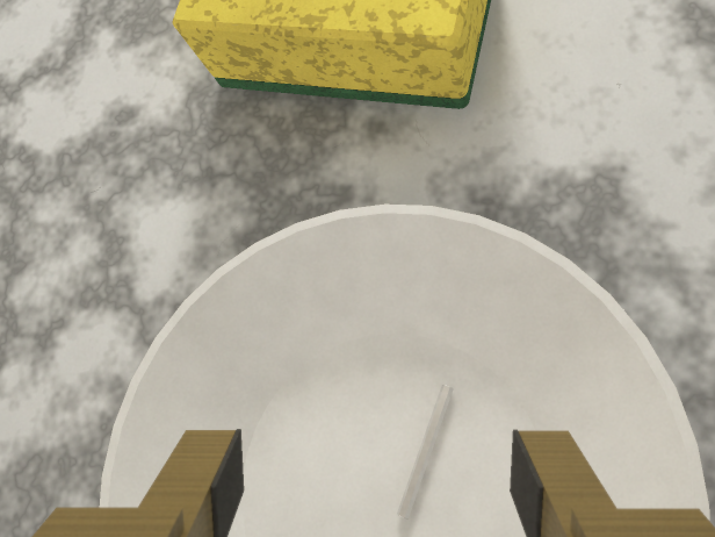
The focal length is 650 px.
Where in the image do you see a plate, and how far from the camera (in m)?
(372,370), 0.208 m

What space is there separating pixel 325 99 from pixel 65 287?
122 mm

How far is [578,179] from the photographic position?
0.703 ft

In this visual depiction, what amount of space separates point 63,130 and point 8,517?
15.1 cm

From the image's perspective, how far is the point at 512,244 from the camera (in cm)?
18.9

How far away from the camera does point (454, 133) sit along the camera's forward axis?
230mm

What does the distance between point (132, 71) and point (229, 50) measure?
6.5 cm

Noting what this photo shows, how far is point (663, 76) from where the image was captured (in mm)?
218

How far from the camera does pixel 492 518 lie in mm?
186

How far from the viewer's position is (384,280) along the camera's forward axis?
0.207 meters

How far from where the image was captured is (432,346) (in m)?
0.205

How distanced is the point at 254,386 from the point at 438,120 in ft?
0.371

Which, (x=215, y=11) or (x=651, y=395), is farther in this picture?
(x=215, y=11)

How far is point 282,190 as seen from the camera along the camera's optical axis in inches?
9.45

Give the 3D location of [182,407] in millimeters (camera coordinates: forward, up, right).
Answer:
(207, -44, -55)

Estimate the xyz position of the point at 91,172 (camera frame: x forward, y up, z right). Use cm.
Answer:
(26.4, 3.9, -10.7)
